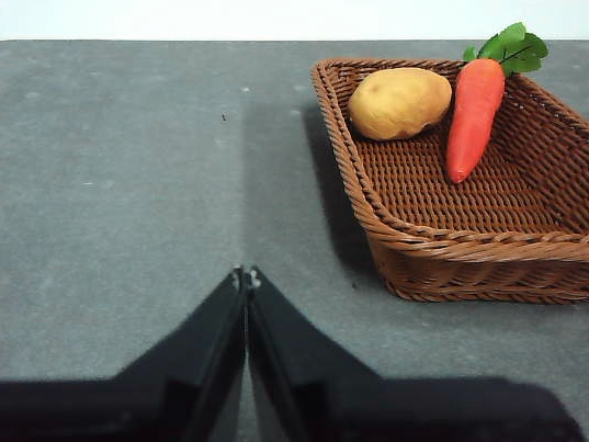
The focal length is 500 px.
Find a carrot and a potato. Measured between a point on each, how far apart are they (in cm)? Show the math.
Carrot: at (514, 51), depth ≈ 44.0 cm
Potato: at (395, 102), depth ≈ 40.9 cm
Difference across the image ≈ 12.4 cm
Depth difference = 44.0 − 40.9 = 3.1 cm
Distance = √(difference across the image² + depth difference²) = √(12.4² + 3.1²) = 12.8 cm
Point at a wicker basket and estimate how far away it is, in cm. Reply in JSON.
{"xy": [502, 236], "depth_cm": 24.5}
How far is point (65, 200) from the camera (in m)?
0.367
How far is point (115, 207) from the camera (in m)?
0.362
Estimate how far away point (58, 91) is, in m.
0.544
